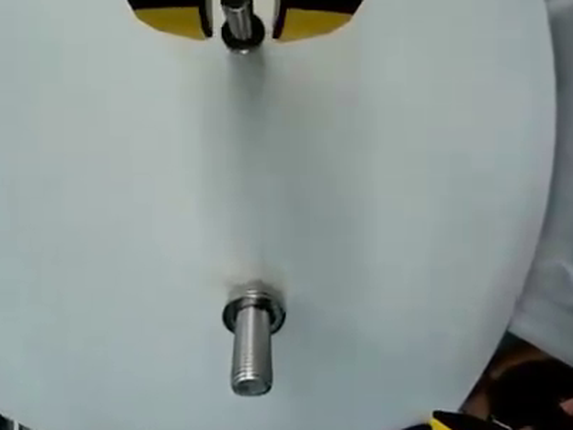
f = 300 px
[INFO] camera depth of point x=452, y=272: 7.6 inches
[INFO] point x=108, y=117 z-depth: 5.1 inches
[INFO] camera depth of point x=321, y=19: 3.1 inches
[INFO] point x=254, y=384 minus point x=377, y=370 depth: -4.3 inches
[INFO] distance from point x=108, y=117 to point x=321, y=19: 4.5 inches
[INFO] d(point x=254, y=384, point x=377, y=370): 6.1 inches
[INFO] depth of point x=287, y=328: 7.6 inches
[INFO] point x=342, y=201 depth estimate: 6.3 inches
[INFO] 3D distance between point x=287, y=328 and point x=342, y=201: 3.7 inches
